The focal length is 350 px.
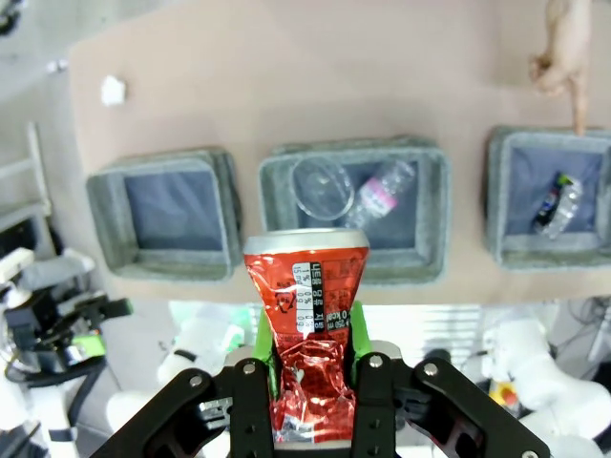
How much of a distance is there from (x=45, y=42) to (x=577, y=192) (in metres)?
2.428

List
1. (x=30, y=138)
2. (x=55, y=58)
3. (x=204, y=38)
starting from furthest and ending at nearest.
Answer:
(x=30, y=138)
(x=55, y=58)
(x=204, y=38)

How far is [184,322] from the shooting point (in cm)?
90.1

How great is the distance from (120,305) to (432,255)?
487mm

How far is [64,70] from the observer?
1446 mm

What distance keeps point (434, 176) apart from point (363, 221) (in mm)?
136

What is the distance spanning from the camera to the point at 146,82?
0.562 meters

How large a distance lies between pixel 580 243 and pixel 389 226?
15.32 inches

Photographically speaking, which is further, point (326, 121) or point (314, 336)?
point (326, 121)

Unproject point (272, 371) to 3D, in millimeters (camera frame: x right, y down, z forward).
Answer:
(-11, 47, 114)

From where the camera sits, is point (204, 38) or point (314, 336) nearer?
point (314, 336)

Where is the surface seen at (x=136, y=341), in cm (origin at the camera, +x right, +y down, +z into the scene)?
(-112.1, 70.0, 207.8)

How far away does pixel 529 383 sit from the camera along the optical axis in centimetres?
58.4

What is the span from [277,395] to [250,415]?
0.131 ft

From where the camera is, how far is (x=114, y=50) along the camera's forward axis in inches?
21.39

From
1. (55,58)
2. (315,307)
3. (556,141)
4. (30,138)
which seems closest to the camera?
(315,307)

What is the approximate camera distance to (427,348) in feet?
2.801

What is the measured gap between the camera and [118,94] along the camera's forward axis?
1.843ft

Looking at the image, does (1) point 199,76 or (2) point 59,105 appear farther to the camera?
(2) point 59,105

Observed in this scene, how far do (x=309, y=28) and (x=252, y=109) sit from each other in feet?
0.544

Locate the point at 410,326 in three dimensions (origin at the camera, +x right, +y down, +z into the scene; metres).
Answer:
(0.267, 0.229, 0.838)

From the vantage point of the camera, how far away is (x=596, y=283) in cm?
55.8

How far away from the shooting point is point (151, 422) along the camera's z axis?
0.279 feet
